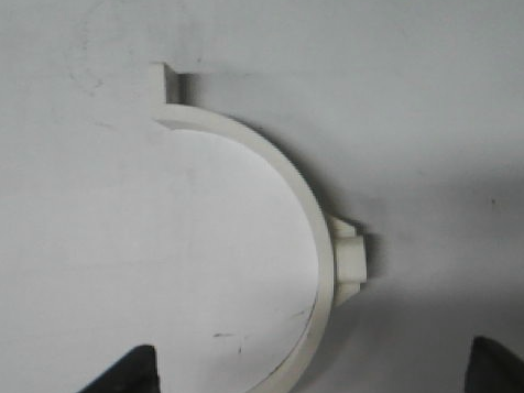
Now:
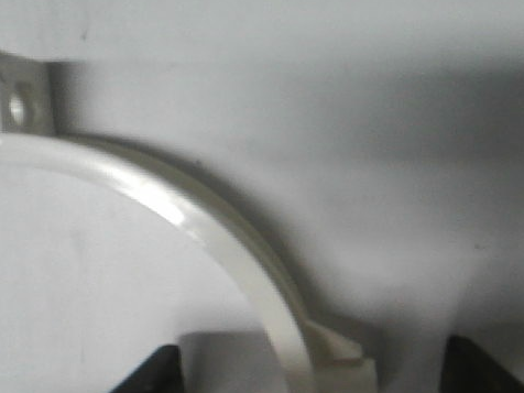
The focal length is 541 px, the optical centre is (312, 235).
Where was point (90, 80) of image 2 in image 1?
[203, 83]
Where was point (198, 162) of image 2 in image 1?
[262, 127]
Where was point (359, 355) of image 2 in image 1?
[353, 233]
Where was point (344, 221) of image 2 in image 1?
[344, 161]
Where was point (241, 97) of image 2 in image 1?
[287, 91]
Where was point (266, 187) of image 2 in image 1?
[300, 141]
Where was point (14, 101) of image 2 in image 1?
[168, 90]
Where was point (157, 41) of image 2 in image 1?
[241, 61]
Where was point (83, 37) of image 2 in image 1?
[200, 60]
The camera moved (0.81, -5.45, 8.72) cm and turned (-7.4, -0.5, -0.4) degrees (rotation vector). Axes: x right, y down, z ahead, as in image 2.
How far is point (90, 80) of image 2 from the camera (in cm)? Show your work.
Same point in image 1: (203, 83)
Lens distortion: small
Corrected for the turn = (203, 83) rotated by (7.4, 0.5, 0.4) degrees = (204, 4)
Parallax in x = 204 - 90 = 114 px
Pixels from centre = 204 - 312 = -108 px
Depth = (focal length * move right - pixels from centre * move ahead) / parallax = (541 * 0.81 - (-108) * 8.72) / 114 = (438.21 - (-941.76)) / 114 = 1379.97 / 114 = 12.1 cm
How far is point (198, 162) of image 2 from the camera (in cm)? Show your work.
Same point in image 1: (262, 127)
Lens distortion: small
Corrected for the turn = (262, 127) rotated by (7.4, 0.5, 0.4) degrees = (266, 52)
Parallax in y = 52 - 162 = -110 px
Pixels from centre = 52 - 235 = -183 px
Depth = (focal length * move down - pixels from centre * move ahead) / parallax = (541 * (-5.45) - (-183) * 8.72) / (-110) = (-2948.45 - (-1595.76)) / (-110) = -1352.69 / (-110) = 12.3 cm
